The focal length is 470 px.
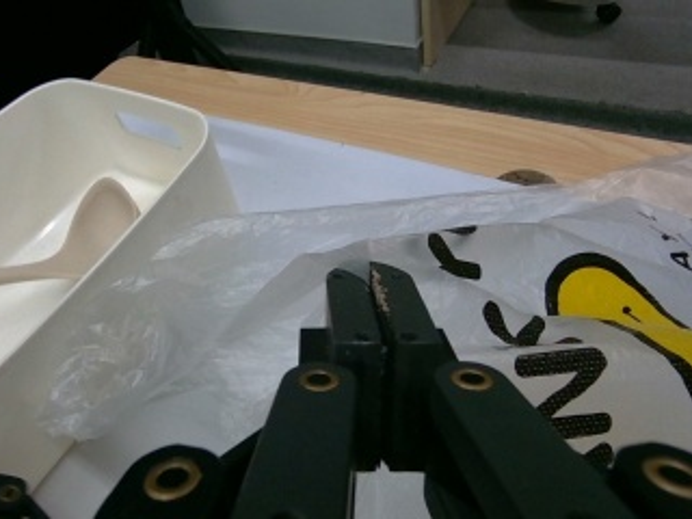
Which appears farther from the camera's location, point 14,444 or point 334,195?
point 334,195

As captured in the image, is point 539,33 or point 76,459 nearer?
point 76,459

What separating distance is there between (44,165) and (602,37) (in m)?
1.554

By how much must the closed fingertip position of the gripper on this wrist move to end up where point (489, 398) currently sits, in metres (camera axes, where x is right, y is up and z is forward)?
(0.017, -0.013, -0.047)

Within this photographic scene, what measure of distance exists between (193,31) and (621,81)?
1.217 metres

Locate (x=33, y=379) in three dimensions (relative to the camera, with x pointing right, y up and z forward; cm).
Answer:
(-15.3, -5.9, 22.0)

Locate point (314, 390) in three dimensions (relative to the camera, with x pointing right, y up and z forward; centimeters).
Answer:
(-0.5, -1.9, 6.8)

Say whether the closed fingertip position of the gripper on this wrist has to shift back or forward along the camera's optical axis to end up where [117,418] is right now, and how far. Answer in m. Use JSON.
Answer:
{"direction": "forward", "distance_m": 0.156}

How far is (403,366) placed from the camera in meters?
0.078

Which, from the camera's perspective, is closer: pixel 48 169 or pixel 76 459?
pixel 76 459

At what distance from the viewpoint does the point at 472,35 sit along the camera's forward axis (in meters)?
1.539

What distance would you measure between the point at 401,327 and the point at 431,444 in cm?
1.9

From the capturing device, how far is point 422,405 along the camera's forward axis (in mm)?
77

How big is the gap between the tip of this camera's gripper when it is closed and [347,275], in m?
0.005

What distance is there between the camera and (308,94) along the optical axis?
48.3cm

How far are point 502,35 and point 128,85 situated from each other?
4.323ft

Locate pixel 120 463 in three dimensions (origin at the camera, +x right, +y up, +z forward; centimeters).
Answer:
(-12.9, -11.7, 26.0)

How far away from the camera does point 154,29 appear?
135.7 centimetres

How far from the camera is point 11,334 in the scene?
0.328 m

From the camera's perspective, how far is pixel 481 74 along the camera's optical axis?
1.412 metres

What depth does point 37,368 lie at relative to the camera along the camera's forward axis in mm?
219

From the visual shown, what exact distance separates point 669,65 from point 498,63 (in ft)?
1.421

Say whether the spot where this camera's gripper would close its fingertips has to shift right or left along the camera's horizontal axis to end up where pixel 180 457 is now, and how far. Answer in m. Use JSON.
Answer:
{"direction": "left", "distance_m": 0.023}

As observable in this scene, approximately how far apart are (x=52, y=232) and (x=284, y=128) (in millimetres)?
226

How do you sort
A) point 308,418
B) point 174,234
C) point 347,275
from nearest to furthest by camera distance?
point 308,418, point 347,275, point 174,234

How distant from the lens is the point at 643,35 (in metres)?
1.393

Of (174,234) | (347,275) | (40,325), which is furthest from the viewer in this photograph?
(174,234)
